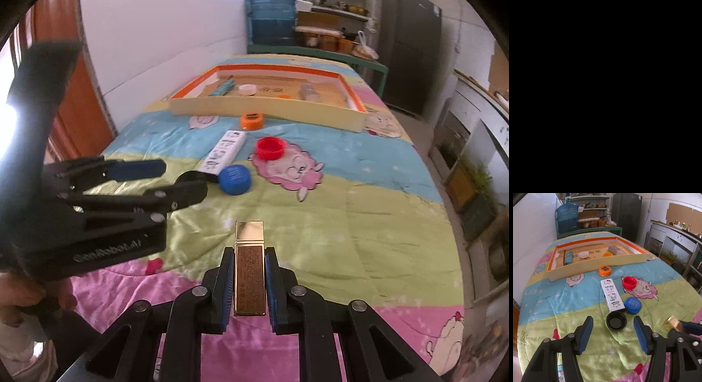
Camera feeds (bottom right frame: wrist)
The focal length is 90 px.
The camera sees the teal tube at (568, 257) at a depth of 0.24 m.
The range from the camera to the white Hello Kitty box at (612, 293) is 0.16 m.
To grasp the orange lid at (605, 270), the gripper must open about 0.03 m.
